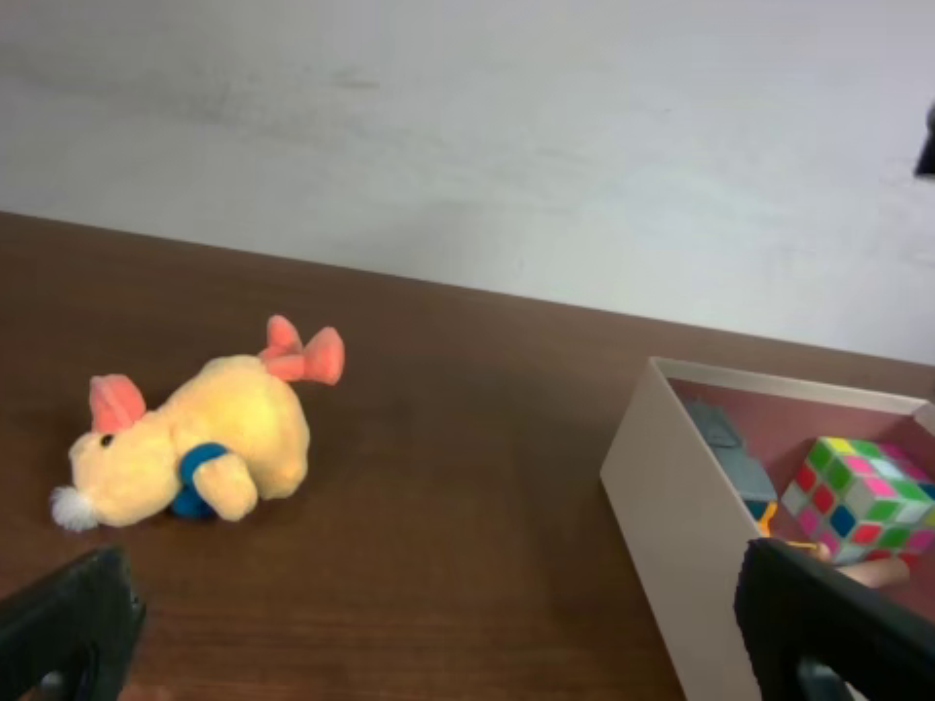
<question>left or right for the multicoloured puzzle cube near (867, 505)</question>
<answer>right</answer>
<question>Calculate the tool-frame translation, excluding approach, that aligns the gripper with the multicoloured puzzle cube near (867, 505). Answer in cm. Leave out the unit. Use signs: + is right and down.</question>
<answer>24.3, 16.4</answer>
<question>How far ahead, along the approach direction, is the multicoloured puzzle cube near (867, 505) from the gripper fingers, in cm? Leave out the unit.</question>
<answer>21.3</answer>
